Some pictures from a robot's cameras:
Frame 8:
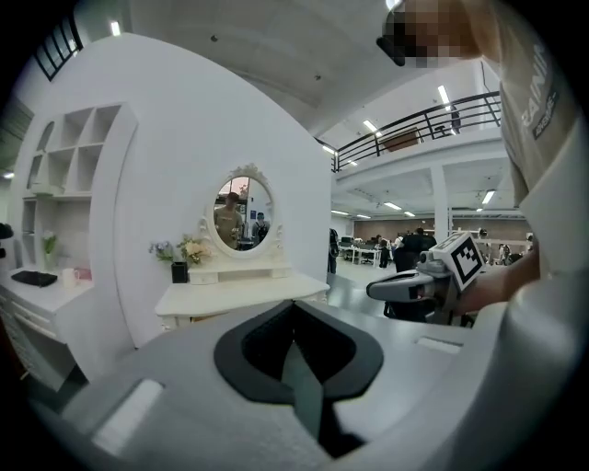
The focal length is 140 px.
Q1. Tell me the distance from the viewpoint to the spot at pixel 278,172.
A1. Looks like 1.16 meters.

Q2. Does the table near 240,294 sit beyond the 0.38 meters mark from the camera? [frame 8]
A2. Yes.

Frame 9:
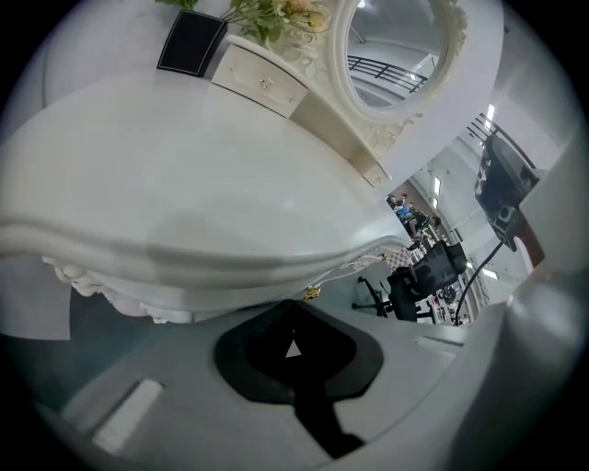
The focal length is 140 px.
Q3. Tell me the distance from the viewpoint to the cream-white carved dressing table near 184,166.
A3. Its depth is about 0.07 meters.

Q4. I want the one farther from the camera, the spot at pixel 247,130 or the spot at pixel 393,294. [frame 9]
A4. That would be the spot at pixel 393,294.

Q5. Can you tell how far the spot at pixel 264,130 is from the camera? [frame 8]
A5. Around 1.08 meters.

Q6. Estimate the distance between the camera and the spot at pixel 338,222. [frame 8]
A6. It's about 5.45 meters away.

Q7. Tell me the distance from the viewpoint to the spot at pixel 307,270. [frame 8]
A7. Maybe 1.36 meters.

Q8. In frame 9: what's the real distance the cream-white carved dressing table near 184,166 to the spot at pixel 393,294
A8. The distance is about 1.39 meters.

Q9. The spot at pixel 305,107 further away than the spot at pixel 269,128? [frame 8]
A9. Yes.

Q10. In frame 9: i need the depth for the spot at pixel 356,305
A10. I'd say 1.12 meters.

